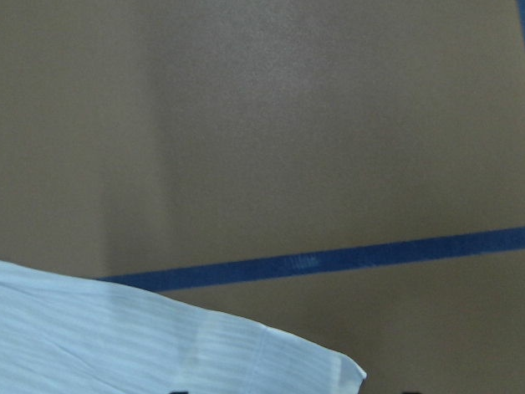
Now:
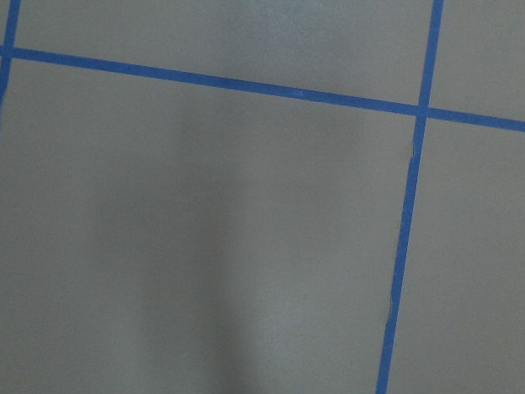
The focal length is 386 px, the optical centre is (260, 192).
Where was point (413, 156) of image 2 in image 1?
out of view
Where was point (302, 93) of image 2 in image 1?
[315, 257]
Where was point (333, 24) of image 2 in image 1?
[337, 108]
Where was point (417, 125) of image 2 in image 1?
out of view
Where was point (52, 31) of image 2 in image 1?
out of view
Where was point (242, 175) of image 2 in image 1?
out of view
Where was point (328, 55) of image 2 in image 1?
[344, 170]
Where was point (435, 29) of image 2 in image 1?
out of view
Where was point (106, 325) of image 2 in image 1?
out of view
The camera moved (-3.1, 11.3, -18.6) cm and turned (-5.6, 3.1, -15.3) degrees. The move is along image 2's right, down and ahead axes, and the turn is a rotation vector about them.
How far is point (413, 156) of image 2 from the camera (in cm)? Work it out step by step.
Same point in image 1: out of view, so can't triangulate
Depth by eye ≈ 37.3 cm
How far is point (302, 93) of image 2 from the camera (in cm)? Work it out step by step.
Same point in image 1: (315, 257)
Lens distortion: small
Without the rotation = (315, 257) rotated by (5.6, -3.1, 15.3) degrees = (280, 228)
Parallax in y = 228 − 93 = 135 px
Pixels from centre = 228 − 192 = 36 px
Depth = (focal length × move down − pixels from centre × move ahead) / parallax = (386 × 11.3 − 36 × (-18.6)) / 135 = (4361.8 − (-669.6)) / 135 = 5031.4 / 135 = 37.3 cm
